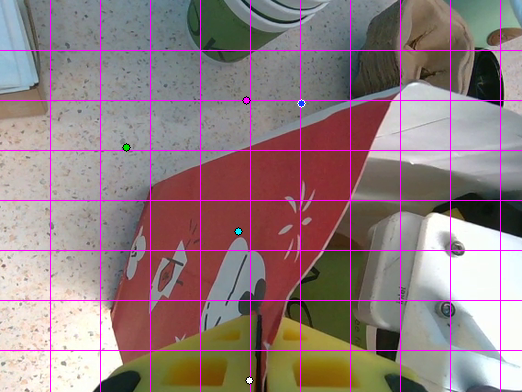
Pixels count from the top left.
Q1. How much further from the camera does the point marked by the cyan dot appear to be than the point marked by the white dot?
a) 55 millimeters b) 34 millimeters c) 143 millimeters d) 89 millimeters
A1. a

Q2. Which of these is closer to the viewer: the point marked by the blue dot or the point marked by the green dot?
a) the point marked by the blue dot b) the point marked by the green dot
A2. b

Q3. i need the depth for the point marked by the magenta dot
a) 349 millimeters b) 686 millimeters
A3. a

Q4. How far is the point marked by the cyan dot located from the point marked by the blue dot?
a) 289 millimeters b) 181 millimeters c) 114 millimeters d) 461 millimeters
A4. a

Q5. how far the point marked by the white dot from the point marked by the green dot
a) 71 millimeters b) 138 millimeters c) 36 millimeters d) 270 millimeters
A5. d

